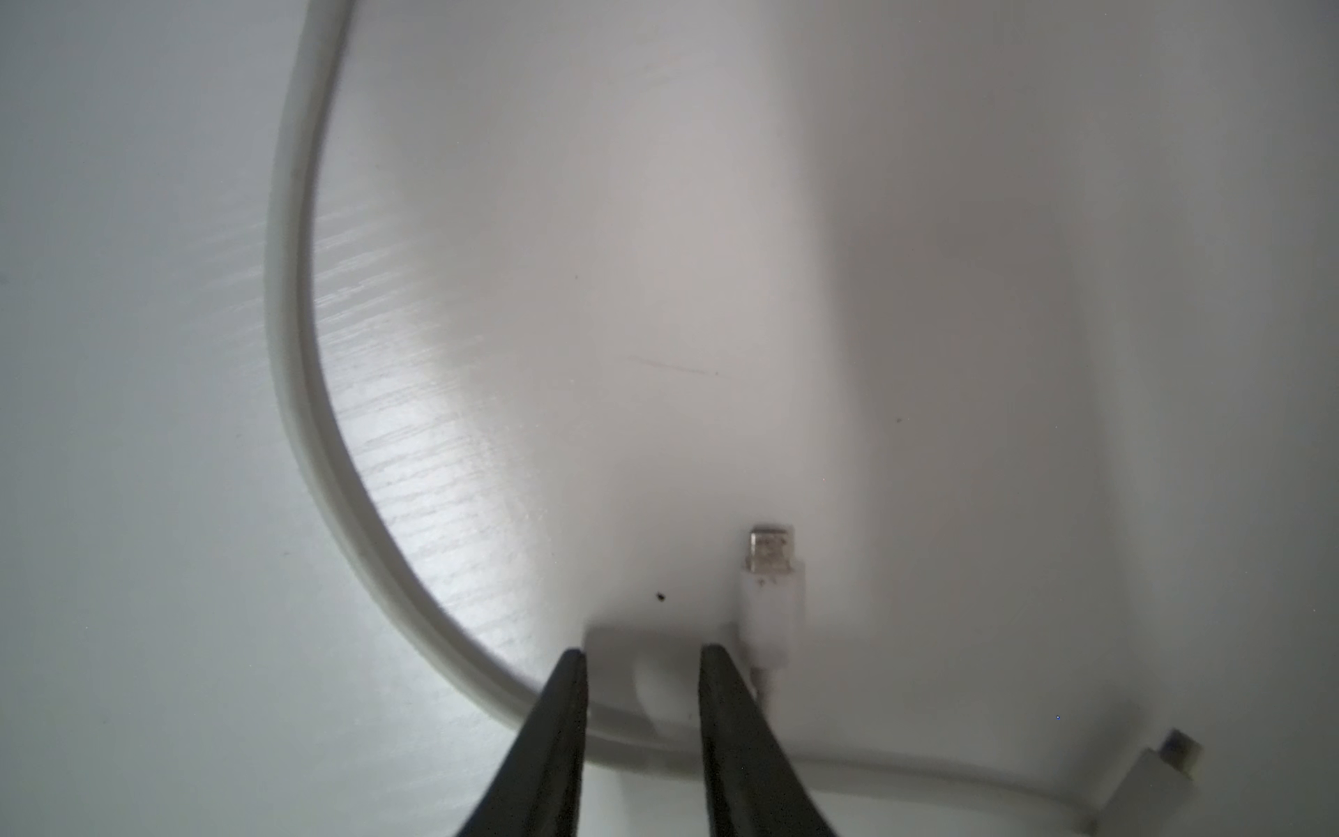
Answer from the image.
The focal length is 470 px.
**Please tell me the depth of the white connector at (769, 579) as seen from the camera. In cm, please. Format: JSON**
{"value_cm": 10.0}

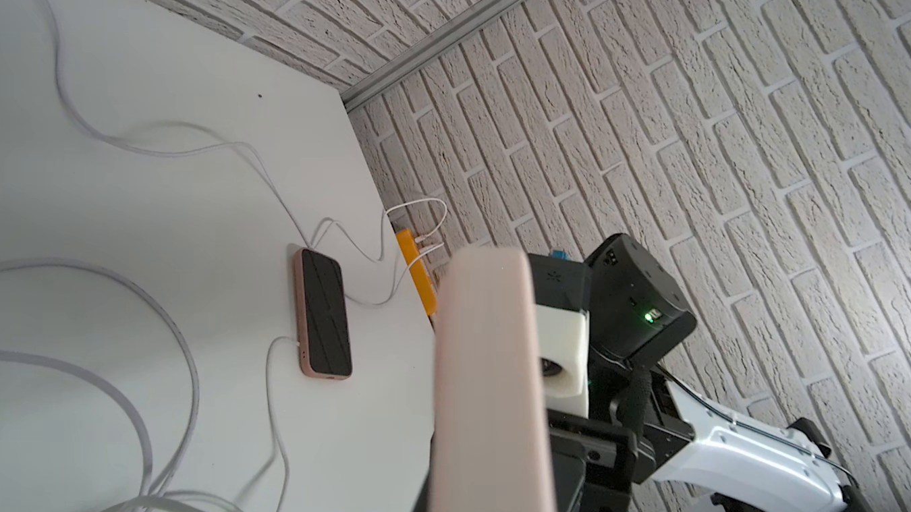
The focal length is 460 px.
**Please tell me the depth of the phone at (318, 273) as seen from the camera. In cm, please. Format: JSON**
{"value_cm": 55.6}

